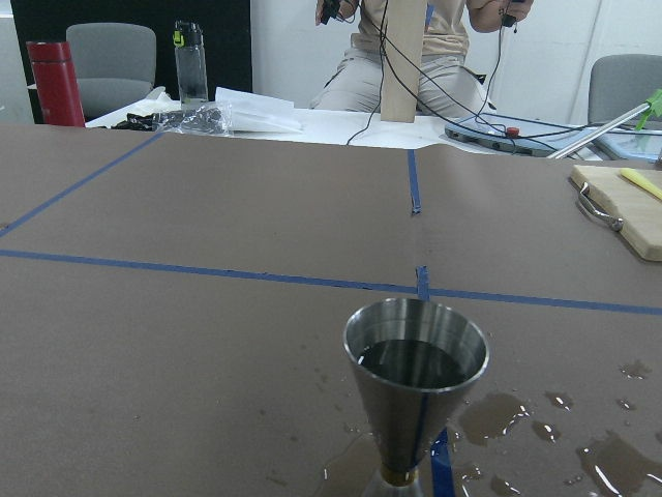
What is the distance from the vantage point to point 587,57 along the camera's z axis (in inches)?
93.94

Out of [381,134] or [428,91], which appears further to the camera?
[428,91]

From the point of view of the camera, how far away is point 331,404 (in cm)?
28.7

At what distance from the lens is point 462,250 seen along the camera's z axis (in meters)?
0.463

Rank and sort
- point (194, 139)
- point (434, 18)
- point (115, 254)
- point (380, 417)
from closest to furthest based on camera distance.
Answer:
point (380, 417), point (115, 254), point (194, 139), point (434, 18)

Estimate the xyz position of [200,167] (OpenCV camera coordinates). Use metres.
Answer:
(-0.176, -0.113, 0.644)

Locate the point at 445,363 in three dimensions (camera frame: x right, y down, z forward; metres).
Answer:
(0.041, 0.041, 0.175)

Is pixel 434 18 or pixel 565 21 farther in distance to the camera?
pixel 565 21

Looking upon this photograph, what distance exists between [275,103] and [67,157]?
64.9 cm

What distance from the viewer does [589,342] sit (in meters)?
0.345

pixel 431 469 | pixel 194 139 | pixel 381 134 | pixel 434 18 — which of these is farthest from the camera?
pixel 434 18

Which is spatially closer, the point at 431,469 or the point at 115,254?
the point at 431,469

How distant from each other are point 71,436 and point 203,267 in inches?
7.23

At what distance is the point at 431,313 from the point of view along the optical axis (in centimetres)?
17.8

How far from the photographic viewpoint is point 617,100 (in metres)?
1.897

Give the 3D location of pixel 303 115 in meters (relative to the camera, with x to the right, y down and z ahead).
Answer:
(-0.079, -0.382, 1.353)

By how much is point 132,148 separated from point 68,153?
0.280ft

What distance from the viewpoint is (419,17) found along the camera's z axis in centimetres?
120.0

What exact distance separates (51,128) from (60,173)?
0.235 m

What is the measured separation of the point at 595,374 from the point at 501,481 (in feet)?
0.391

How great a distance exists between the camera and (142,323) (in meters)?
0.349

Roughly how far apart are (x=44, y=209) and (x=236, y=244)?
0.745 feet

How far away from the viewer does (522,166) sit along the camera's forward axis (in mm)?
690
